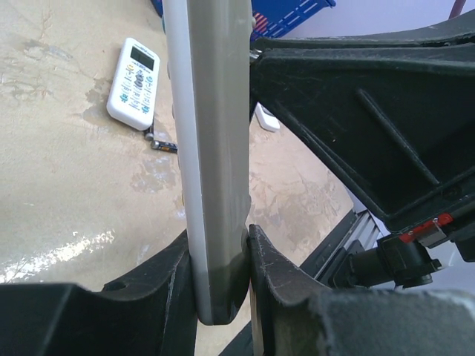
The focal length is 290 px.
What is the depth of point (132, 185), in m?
0.291
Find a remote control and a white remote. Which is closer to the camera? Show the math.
Remote control: at (211, 133), depth: about 7.9 cm
White remote: at (133, 83), depth: about 32.8 cm
Comparison: 7.9 < 32.8
Closer to the camera: remote control
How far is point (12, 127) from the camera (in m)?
0.232
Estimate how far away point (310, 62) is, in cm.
8.7
